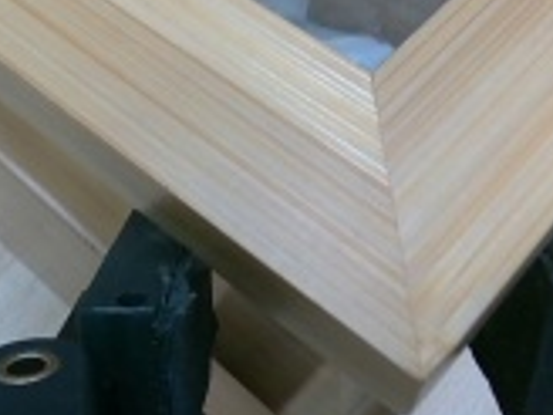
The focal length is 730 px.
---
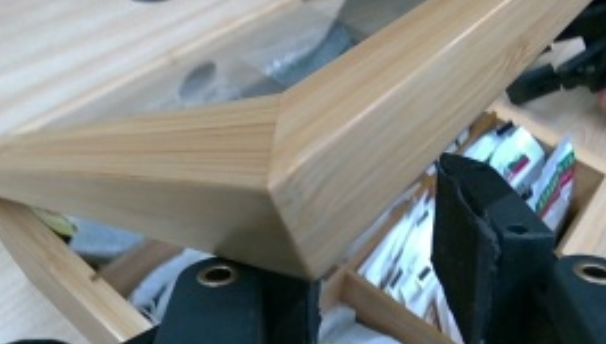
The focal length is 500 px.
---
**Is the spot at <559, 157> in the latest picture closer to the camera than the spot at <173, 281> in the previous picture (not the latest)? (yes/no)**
no

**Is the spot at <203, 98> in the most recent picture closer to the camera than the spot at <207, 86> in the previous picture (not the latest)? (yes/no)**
no

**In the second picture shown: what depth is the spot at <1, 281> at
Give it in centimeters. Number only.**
27.3

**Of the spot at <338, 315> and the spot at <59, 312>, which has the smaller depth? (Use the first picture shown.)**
spot at <338, 315>

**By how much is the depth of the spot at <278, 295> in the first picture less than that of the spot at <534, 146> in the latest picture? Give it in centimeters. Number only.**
17.9

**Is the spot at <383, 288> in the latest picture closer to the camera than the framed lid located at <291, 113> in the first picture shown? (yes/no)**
no

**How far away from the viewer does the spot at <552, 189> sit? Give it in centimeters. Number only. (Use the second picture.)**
23.4

